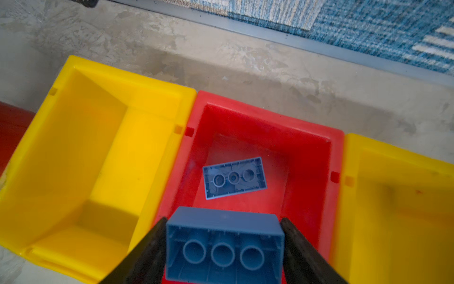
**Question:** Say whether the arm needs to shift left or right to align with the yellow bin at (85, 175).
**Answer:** left

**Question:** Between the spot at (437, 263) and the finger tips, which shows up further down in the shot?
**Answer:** the spot at (437, 263)

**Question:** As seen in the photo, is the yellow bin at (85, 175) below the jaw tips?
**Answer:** no

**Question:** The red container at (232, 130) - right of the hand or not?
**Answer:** yes

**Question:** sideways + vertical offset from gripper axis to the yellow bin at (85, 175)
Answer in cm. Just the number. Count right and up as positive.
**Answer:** (-15.1, -2.4)

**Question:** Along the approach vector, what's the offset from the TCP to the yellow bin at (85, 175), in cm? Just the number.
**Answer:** 8.1

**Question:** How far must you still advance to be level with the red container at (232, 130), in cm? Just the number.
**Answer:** 9.5

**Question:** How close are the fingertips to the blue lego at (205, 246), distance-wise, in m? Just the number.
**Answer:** 0.015

